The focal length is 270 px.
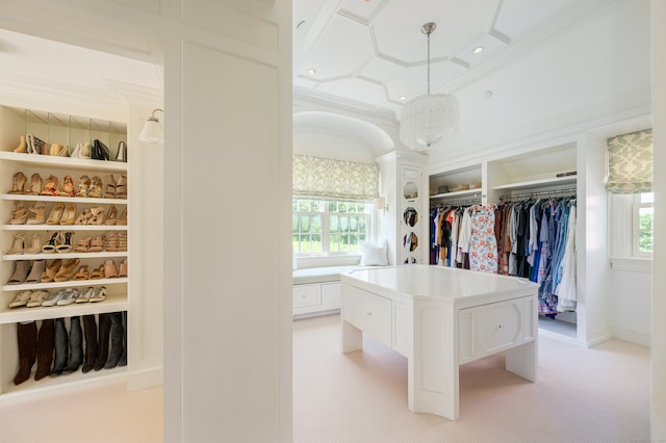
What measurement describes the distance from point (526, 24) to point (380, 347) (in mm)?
3408

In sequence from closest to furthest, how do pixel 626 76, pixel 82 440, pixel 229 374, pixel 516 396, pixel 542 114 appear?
pixel 229 374 → pixel 82 440 → pixel 516 396 → pixel 626 76 → pixel 542 114

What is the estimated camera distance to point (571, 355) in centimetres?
262

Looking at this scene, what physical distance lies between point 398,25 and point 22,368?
4.22 metres

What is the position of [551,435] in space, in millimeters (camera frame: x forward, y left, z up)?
(1575, -1276, -1252)

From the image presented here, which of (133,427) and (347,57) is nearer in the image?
(133,427)

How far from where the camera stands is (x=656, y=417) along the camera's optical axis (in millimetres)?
878

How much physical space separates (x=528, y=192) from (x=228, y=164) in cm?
424

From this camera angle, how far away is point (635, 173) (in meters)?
2.80

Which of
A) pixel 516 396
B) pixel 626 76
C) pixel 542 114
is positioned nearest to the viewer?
pixel 516 396

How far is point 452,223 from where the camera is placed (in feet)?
14.3

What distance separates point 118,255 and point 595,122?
4.69 meters

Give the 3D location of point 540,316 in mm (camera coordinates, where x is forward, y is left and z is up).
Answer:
(3635, -2804, -1286)

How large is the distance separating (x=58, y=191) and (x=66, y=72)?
0.92 m

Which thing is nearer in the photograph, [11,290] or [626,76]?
[11,290]

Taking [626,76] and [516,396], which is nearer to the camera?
[516,396]

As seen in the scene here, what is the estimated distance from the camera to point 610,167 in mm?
3018

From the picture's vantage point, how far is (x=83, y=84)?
82.0 inches

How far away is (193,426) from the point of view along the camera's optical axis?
3.40 feet

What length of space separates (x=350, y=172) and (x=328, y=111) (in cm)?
113

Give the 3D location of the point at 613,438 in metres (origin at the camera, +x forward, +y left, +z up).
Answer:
(1.55, -1.62, -1.25)

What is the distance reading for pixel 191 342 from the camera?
1.04 meters

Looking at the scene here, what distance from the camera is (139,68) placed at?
1.84 m
